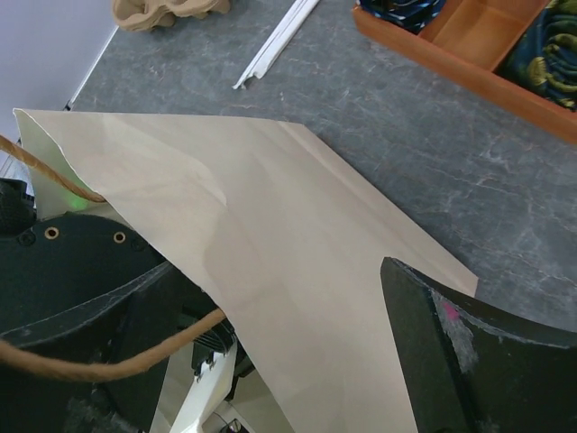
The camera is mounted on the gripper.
Q1. Give the depth of point 142,83 relative to the camera. Roughly is fine.
A1. 60 cm

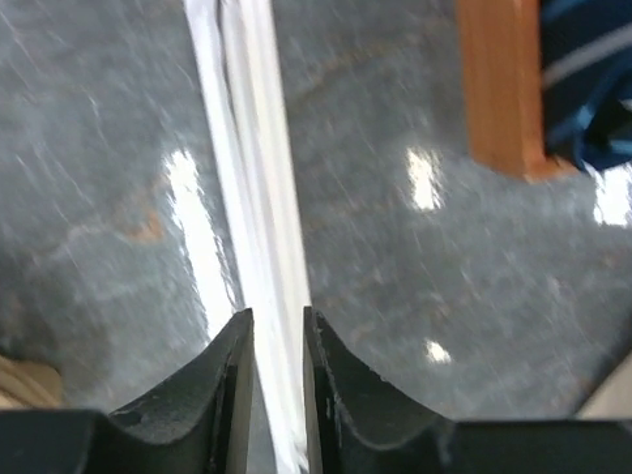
Q2. Give the depth of point 331,11 relative to the camera. Roughly is fine.
A2. 20 cm

